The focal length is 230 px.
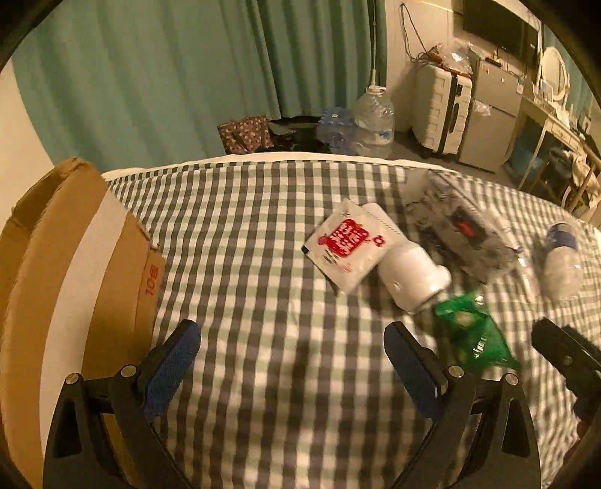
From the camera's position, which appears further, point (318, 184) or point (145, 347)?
point (318, 184)

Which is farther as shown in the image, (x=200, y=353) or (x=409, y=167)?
(x=409, y=167)

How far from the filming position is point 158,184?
0.866 feet

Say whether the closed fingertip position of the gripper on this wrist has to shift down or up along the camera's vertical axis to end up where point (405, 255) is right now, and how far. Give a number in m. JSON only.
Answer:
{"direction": "up", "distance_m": 0.036}

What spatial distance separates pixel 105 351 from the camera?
4.05 inches

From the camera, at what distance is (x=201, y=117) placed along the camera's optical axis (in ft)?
2.742

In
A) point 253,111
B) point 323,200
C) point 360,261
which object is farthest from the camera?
point 253,111

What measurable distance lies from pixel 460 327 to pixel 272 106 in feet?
5.811

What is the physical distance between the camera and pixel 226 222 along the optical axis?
8.59 inches

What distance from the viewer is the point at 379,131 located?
1017mm

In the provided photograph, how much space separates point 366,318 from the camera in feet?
0.510

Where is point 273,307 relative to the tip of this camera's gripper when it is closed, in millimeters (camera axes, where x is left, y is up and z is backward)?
(13, -2, -38)

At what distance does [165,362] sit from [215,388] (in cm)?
8.8

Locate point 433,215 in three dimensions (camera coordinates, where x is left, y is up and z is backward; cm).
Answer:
(-12.2, 3.6, -16.8)

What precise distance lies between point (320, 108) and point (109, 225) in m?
1.748

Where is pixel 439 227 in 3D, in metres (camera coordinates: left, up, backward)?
(-0.127, 0.026, -0.168)

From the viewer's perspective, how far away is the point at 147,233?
0.561 feet

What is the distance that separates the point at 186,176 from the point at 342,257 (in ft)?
0.720

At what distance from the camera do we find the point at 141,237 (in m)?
0.159

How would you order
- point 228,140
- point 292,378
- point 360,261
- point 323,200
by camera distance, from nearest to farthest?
point 292,378 → point 360,261 → point 323,200 → point 228,140

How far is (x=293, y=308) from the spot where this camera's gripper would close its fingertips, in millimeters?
36

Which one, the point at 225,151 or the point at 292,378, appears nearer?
the point at 292,378

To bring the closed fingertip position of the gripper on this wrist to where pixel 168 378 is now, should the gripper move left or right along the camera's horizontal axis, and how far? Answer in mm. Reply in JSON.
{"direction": "left", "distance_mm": 46}

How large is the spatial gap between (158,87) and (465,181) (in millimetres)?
881

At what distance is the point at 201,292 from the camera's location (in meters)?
0.183

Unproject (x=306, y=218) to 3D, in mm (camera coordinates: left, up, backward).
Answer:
(-14, 36, -208)
